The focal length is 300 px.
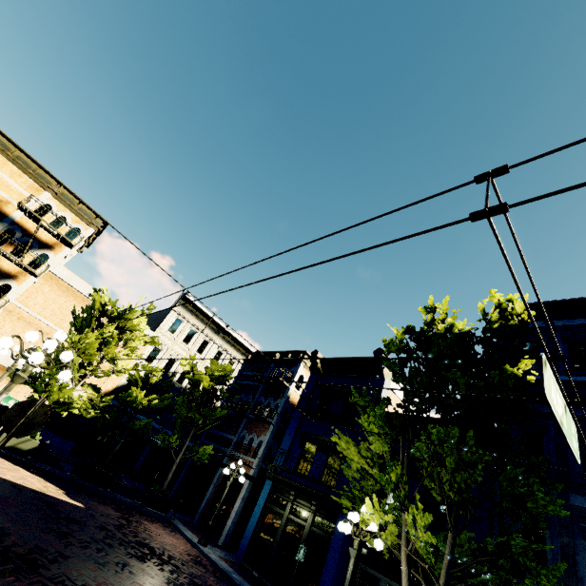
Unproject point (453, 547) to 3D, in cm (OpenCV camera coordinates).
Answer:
(412, 653, 778)

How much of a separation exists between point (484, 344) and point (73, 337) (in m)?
16.6

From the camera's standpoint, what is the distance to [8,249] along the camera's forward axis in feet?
57.3

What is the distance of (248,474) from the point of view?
58.5 feet

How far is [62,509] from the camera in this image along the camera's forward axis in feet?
32.9

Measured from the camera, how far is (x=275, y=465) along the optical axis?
15808mm

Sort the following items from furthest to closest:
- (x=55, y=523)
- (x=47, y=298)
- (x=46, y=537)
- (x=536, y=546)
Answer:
(x=47, y=298) → (x=55, y=523) → (x=46, y=537) → (x=536, y=546)

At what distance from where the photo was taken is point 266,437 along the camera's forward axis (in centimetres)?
1919

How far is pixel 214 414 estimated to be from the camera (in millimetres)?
17269

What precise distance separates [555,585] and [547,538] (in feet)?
9.40

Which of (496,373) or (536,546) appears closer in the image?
(536,546)

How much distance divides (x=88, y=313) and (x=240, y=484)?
13023 millimetres

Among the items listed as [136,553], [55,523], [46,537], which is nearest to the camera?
[46,537]

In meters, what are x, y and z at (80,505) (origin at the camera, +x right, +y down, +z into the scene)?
(-7.79, 7.82, 11.32)

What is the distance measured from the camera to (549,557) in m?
8.86

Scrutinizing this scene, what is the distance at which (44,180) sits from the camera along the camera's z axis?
62.6ft

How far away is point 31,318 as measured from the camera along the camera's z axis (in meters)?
19.6

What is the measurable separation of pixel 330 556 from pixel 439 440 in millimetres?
7868

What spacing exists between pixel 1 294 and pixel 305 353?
60.6 feet

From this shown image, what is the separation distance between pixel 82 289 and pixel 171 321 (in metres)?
7.19

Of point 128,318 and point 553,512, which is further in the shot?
point 128,318

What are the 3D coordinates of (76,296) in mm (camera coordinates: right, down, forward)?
(-15019, 259, 21385)

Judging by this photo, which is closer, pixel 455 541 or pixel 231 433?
pixel 455 541
